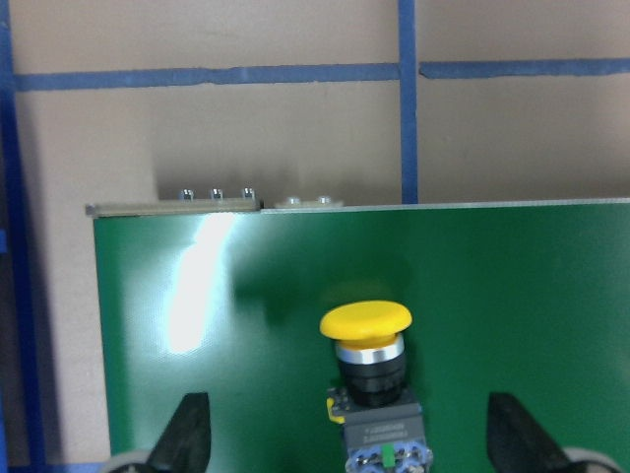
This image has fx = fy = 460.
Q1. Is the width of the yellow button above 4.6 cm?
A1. no

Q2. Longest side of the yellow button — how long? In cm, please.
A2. 4.2

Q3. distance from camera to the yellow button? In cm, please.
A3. 20.7

